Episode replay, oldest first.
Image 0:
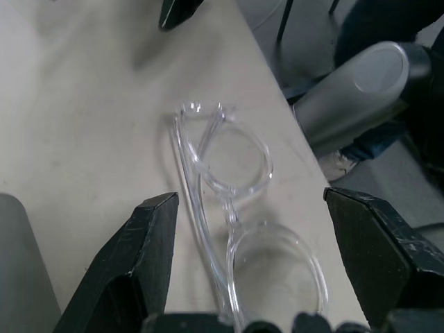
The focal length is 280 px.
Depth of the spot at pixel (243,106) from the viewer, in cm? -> The estimated depth of the spot at pixel (243,106) from the camera is 15.1 cm.
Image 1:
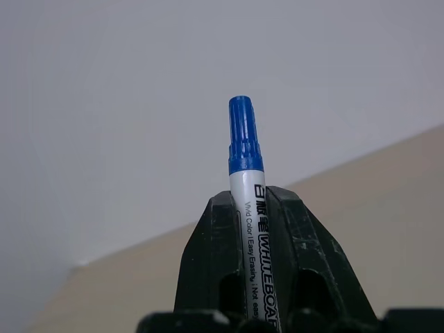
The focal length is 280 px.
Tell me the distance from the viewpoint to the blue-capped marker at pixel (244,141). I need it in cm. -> The scene depth at the blue-capped marker at pixel (244,141) is 10.3 cm.
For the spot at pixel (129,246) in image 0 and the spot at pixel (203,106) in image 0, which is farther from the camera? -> Between the spot at pixel (129,246) in image 0 and the spot at pixel (203,106) in image 0, the more distant from the lens is the spot at pixel (203,106) in image 0.
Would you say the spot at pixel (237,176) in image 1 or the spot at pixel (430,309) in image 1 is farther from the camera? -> Of the pair the spot at pixel (237,176) in image 1 and the spot at pixel (430,309) in image 1, the one farther out is the spot at pixel (237,176) in image 1.
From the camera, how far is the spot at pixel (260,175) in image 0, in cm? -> Relative to the camera, the spot at pixel (260,175) in image 0 sits at a depth of 13.7 cm.
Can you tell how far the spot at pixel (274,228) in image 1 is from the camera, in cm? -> As far as I can tell, the spot at pixel (274,228) in image 1 is 8.2 cm from the camera.
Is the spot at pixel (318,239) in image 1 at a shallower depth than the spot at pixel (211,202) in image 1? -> Yes.
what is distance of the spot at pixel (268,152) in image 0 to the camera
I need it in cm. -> From where the picture was taken, the spot at pixel (268,152) in image 0 is about 14.2 cm away.
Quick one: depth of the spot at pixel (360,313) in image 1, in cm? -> The picture puts the spot at pixel (360,313) in image 1 at a depth of 5.6 cm.
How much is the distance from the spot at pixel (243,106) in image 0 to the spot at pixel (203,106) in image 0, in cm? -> The vector from the spot at pixel (243,106) in image 0 to the spot at pixel (203,106) in image 0 has a length of 2.2 cm.
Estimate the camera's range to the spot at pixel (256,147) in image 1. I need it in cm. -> The depth of the spot at pixel (256,147) in image 1 is 10.4 cm.
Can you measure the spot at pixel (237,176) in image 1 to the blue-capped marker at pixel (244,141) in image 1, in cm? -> From the spot at pixel (237,176) in image 1 to the blue-capped marker at pixel (244,141) in image 1 it is 1.4 cm.
